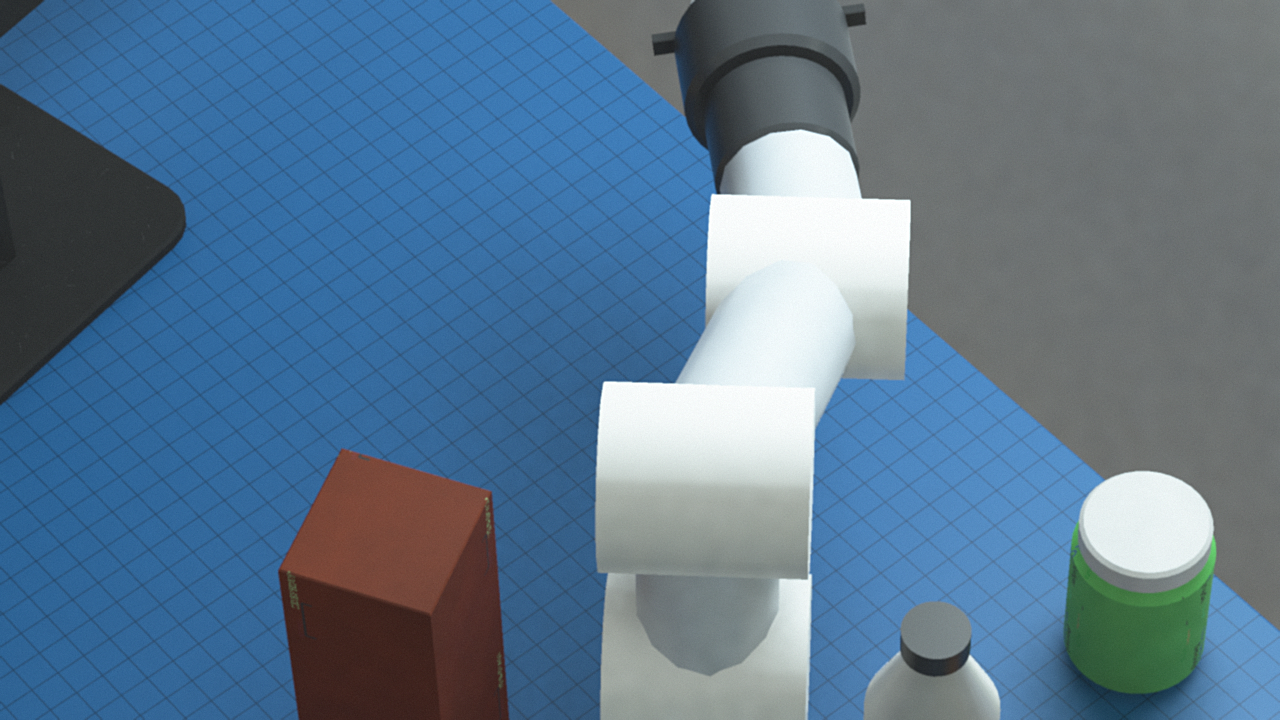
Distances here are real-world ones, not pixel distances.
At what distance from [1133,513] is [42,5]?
692 mm

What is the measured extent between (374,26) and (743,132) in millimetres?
405

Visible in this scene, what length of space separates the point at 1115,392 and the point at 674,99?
44.1 centimetres

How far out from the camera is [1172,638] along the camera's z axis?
2.091 metres

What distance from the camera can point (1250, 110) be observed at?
258.2cm

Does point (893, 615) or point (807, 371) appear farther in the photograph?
point (893, 615)

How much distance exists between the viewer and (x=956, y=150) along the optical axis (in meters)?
2.879

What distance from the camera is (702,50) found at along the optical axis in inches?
82.45

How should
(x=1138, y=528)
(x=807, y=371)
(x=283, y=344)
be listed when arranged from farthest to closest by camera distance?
(x=283, y=344), (x=1138, y=528), (x=807, y=371)

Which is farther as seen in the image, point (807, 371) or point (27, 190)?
point (27, 190)

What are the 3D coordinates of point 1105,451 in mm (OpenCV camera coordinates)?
(300, 59, 2934)

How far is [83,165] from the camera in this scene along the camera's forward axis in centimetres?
233.5

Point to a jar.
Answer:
[1139, 583]

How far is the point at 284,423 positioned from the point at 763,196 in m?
0.340

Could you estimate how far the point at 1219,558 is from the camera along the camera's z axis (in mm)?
2889

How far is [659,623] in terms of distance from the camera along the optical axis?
75.89 inches

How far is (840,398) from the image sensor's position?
224.2 centimetres

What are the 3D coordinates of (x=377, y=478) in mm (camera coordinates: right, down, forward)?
(-114, 51, 1974)
